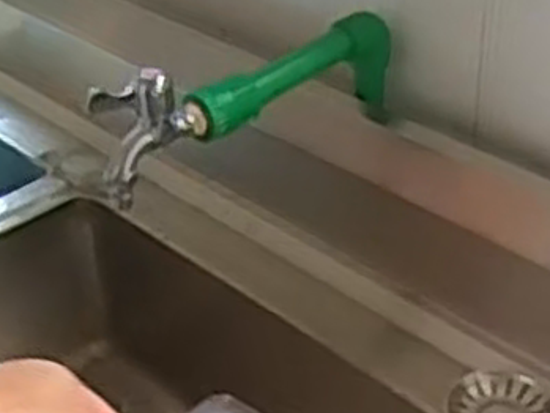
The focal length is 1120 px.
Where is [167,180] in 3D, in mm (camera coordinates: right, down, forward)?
(-96, -23, 1005)

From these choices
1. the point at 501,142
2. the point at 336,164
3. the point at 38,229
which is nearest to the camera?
the point at 501,142

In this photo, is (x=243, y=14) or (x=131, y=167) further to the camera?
(x=243, y=14)

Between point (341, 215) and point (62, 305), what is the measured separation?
294 millimetres

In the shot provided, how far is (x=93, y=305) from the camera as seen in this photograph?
106.5cm

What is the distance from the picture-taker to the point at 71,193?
1.018m

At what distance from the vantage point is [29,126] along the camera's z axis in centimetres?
115.1

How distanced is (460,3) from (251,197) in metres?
0.270

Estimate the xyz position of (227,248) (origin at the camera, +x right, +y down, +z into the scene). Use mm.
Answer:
(-40, 36, 961)

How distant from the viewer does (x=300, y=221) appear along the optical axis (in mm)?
959

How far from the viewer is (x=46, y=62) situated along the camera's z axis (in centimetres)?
118.6

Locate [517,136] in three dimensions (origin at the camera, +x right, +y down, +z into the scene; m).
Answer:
(0.174, -0.050, 0.803)

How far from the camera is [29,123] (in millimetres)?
1153

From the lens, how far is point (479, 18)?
0.801 meters

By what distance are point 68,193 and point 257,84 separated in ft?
0.975

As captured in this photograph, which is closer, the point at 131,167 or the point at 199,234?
the point at 131,167

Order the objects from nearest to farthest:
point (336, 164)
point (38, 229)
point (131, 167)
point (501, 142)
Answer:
point (131, 167), point (501, 142), point (336, 164), point (38, 229)

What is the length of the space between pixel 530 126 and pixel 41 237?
459 mm

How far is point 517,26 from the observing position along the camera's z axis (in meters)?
0.776

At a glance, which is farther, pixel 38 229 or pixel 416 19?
pixel 38 229

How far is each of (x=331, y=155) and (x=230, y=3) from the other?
188 mm

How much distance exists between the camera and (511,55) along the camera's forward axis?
787mm

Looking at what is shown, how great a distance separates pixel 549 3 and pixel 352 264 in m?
0.275
